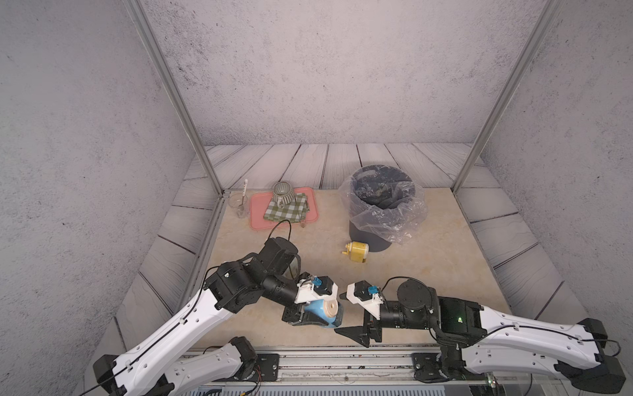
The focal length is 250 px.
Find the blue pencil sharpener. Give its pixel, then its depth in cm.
(327, 309), 55.6 cm
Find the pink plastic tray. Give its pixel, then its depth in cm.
(259, 201), 118.8 cm
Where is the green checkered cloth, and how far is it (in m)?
(297, 211), 1.127 m
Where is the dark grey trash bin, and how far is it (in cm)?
(381, 196), 97.4 cm
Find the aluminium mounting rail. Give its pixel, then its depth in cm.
(263, 366), 74.4 cm
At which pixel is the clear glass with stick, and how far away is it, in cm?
(239, 201), 112.6 cm
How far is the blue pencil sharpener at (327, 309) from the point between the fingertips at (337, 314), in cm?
5.3
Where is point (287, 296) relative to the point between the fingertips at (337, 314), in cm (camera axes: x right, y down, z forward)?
-10.9, -6.5, -6.5
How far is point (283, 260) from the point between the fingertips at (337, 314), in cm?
20.8
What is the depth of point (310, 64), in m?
0.847
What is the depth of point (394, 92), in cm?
91.4
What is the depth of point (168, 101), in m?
0.898
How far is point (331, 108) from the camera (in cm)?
96.5
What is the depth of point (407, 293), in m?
0.478
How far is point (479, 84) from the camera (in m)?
0.895
